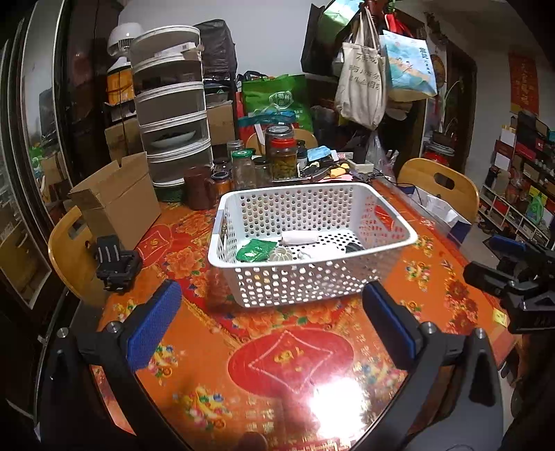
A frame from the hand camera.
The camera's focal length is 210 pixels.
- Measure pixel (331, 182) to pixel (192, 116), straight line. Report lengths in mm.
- Approximately 518 millimeters.
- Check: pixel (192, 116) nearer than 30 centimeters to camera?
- No.
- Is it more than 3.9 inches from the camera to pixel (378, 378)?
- Yes.
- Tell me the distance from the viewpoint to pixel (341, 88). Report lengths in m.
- Approximately 0.799 meters.
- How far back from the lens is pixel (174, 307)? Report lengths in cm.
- Approximately 10.0 centimeters.
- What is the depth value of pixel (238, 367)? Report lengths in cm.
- Approximately 24.7 centimeters.
